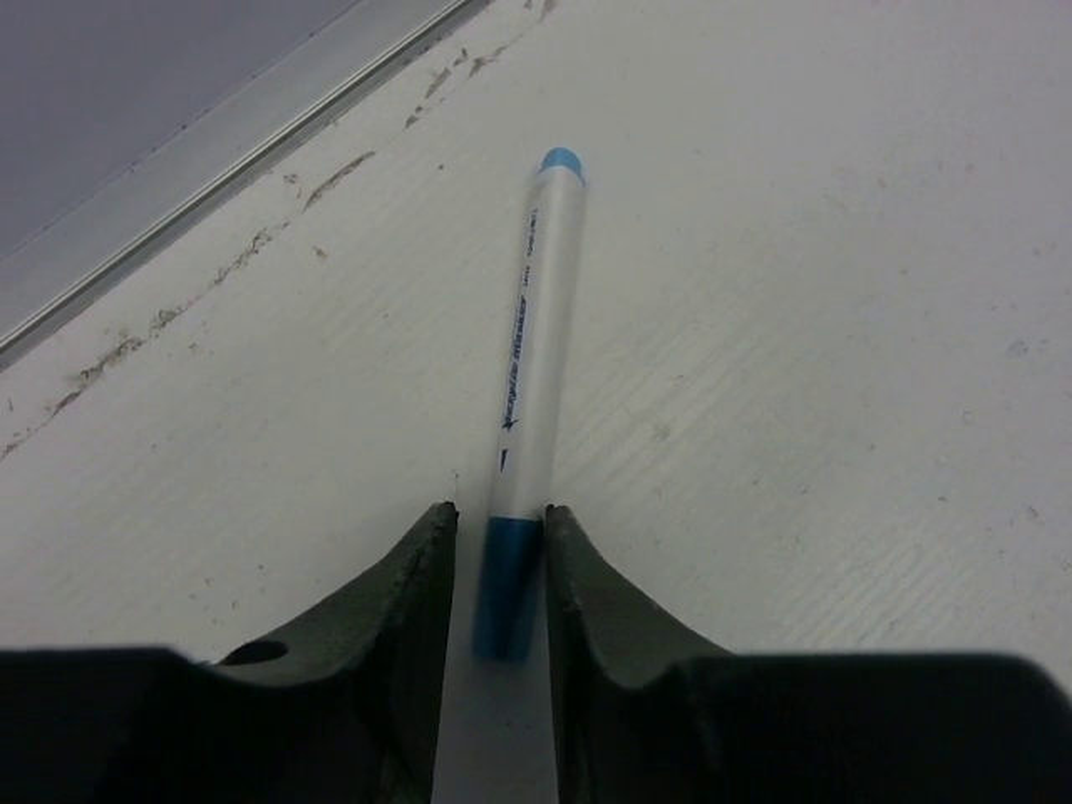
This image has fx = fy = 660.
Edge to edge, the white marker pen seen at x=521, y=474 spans 0.5 in.
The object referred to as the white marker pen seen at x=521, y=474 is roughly 4.8 in long.
